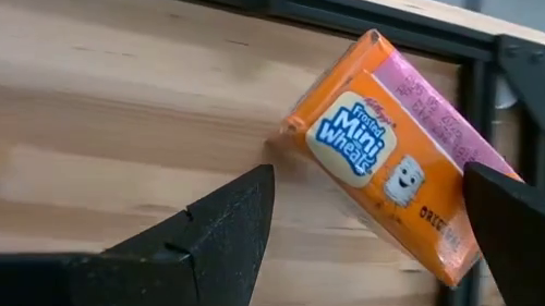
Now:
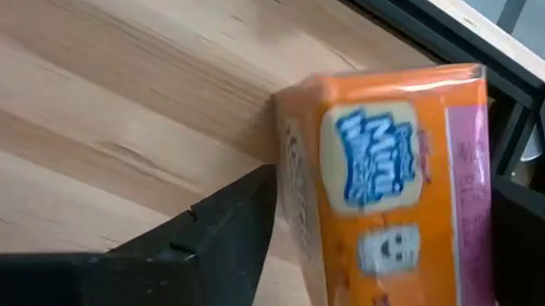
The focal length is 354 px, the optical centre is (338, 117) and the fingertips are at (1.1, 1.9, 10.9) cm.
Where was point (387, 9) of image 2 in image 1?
[339, 20]
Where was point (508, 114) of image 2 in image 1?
[472, 72]
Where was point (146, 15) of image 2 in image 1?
[139, 91]
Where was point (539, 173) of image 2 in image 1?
[524, 118]
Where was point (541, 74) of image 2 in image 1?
[491, 30]
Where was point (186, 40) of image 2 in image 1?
[177, 100]
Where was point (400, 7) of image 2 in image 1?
[349, 15]
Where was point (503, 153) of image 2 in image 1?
[480, 106]
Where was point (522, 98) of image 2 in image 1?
[481, 55]
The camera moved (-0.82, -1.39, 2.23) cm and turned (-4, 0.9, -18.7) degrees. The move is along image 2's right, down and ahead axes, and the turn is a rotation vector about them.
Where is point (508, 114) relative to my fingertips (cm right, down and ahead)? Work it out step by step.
In image 1: (472, 72)
Lens distortion: small
Corrected for the turn = (472, 72) rotated by (4, -0.9, 18.7) degrees = (478, 92)
Shift in x = 478 - 508 = -30 px
Pixels from centre = 478 - 338 = 140 px
Depth = (focal length · move right - pixels from centre · move ahead) / shift = (354 · (-0.82) - 140 · 2.23) / (-30) = (-290.28 - 312.2) / (-30) = -602.48 / (-30) = 20.1 cm
Right of the camera = (x - centre x) · depth / focal length = (508 - 338) · 20.1 / 354 = 9.7 cm
Down from the camera = (y - centre y) · depth / focal length = (114 - 117) · 20.1 / 354 = -0.2 cm
Offset = (right, down, depth) - fingertips = (9.7, -0.2, 20.1) - (1.1, 1.9, 10.9) = (8.6, -2.1, 9.2) cm
Between the fingers? no
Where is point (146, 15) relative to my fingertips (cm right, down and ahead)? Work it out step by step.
In image 1: (139, 91)
Lens distortion: small
Corrected for the turn = (139, 91) rotated by (4, -0.9, 18.7) degrees = (152, 1)
Shift in y = 1 - 15 = -14 px
Pixels from centre = 1 - 117 = -116 px
Depth = (focal length · move down - pixels from centre · move ahead) / shift = (354 · (-1.39) - (-116) · 2.23) / (-14) = (-492.06 - (-258.68)) / (-14) = -233.38 / (-14) = 16.7 cm
Right of the camera = (x - centre x) · depth / focal length = (146 - 338) · 16.7 / 354 = -9.1 cm
Down from the camera = (y - centre y) · depth / focal length = (15 - 117) · 16.7 / 354 = -4.8 cm
Offset = (right, down, depth) - fingertips = (-9.1, -4.8, 16.7) - (1.1, 1.9, 10.9) = (-10.2, -6.7, 5.8) cm
Between the fingers? no
